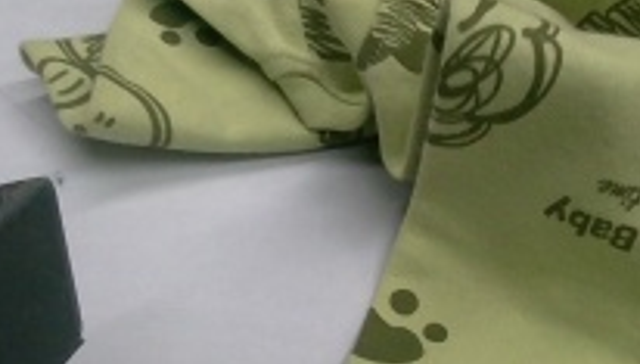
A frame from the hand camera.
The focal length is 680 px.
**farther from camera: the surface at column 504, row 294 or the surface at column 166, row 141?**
the surface at column 166, row 141

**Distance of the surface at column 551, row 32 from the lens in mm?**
about 157mm

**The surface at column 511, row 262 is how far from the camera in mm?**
about 167mm

